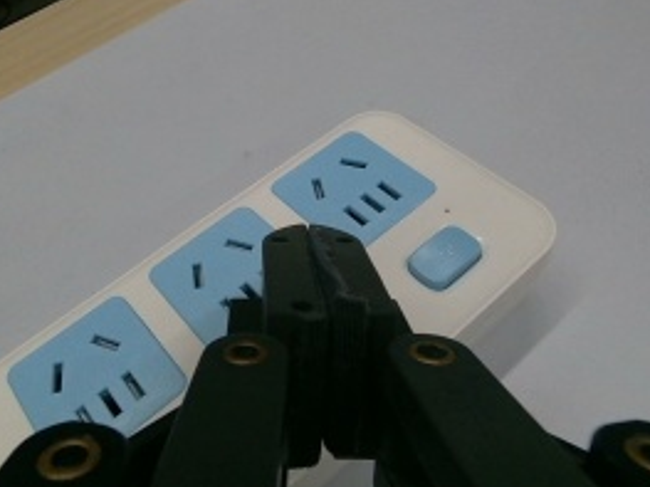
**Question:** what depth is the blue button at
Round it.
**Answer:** approximately 0.13 m

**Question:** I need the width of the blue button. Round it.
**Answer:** approximately 0.01 m

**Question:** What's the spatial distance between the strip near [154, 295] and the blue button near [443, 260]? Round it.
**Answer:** approximately 0.07 m

